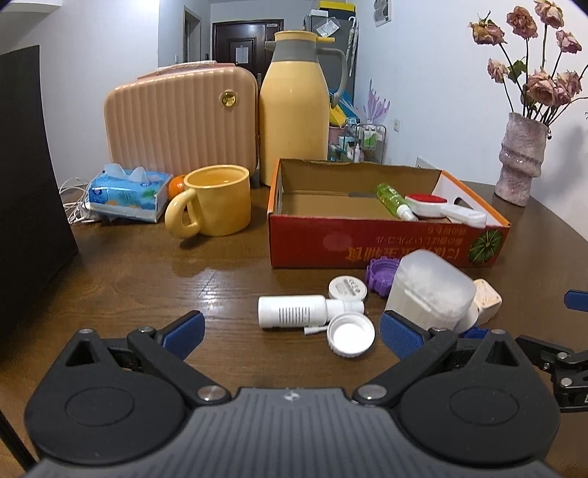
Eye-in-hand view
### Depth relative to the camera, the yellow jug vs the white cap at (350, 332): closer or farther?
farther

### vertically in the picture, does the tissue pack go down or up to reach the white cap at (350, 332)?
down

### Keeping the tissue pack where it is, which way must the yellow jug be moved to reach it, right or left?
left

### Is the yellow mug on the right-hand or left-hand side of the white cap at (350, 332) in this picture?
left

